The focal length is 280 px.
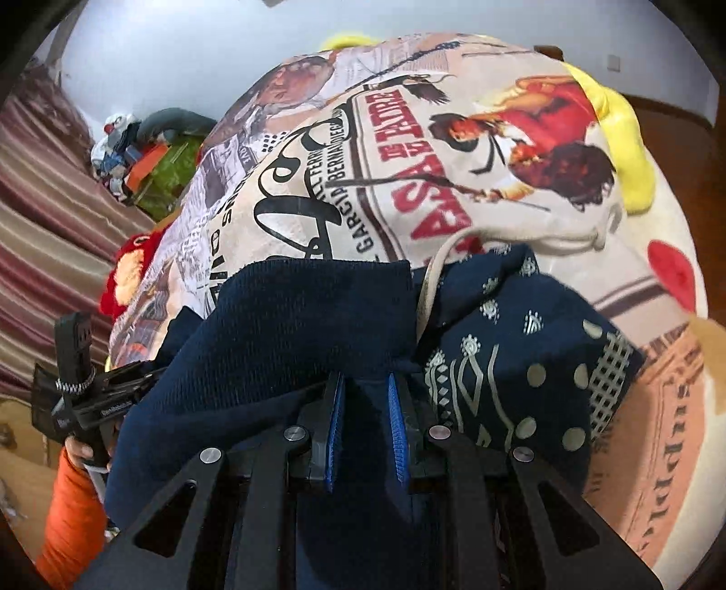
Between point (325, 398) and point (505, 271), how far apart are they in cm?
8.8

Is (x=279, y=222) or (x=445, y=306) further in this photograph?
(x=279, y=222)

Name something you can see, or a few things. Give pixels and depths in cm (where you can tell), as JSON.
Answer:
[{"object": "yellow pillow", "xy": [626, 136]}, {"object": "green box", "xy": [159, 170], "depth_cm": 106.3}, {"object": "striped curtain", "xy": [46, 191]}, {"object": "printed bedspread", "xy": [409, 150], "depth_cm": 18.1}]

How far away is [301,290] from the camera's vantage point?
0.116m

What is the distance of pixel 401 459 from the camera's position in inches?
2.87

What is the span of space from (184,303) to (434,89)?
44.5 cm

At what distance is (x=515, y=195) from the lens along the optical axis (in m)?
0.155

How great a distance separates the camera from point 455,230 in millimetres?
141

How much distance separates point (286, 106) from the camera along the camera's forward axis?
408 mm

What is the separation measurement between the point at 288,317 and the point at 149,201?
5.891 ft

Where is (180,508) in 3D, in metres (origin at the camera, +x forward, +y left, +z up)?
(0.044, 0.047, -0.051)

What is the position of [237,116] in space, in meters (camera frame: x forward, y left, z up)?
(0.477, 0.296, 0.431)

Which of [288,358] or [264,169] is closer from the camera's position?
[288,358]

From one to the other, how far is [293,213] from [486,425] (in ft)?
0.638

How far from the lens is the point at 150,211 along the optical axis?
1.309m

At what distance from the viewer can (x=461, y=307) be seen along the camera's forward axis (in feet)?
0.371

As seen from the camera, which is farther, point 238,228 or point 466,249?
point 238,228

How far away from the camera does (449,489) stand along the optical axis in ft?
0.181
